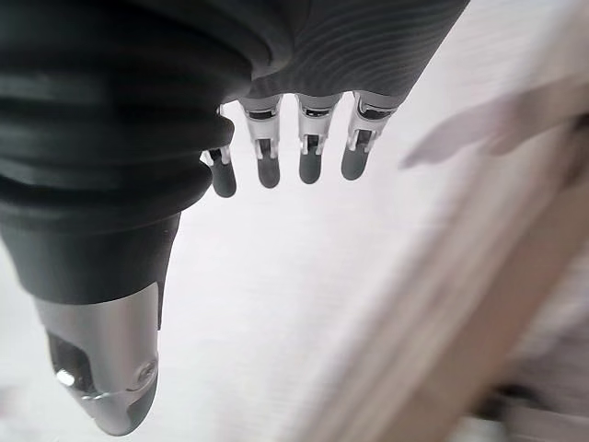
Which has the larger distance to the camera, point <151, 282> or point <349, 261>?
Point <349, 261>
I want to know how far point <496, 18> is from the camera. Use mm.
272 mm
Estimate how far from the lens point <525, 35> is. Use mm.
268 mm
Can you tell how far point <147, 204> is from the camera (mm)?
56 mm
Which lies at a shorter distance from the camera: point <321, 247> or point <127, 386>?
Point <127, 386>
